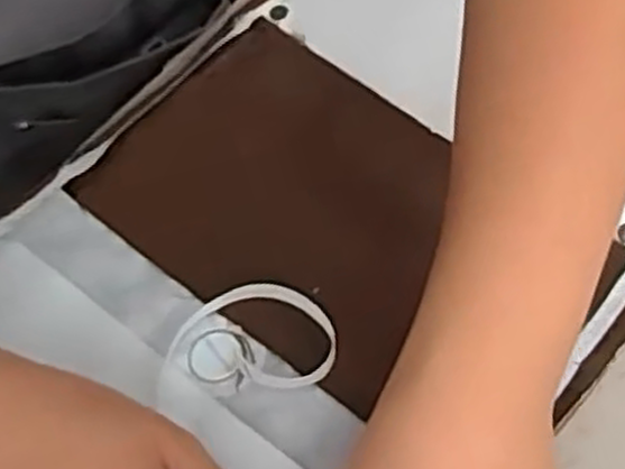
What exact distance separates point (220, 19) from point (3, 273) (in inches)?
5.93

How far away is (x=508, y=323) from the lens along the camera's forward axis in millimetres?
215

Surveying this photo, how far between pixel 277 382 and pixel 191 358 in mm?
37

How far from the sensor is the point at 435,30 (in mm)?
433

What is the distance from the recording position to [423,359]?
0.225 meters

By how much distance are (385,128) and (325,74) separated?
0.041 meters

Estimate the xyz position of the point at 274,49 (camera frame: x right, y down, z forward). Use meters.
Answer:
(-0.015, -0.086, 0.415)

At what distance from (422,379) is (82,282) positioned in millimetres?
188

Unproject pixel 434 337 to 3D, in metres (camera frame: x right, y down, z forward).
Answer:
(0.032, 0.027, 0.223)

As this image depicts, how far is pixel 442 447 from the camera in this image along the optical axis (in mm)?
221

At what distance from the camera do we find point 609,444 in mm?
304

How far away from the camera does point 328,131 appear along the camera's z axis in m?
0.392

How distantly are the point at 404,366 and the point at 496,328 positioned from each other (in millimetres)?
30

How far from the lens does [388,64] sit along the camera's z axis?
443mm

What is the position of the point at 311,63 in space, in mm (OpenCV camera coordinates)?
(1, -80, 411)

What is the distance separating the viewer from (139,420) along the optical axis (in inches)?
11.47

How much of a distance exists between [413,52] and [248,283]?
15.7 centimetres

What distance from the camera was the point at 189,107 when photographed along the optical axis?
399 millimetres
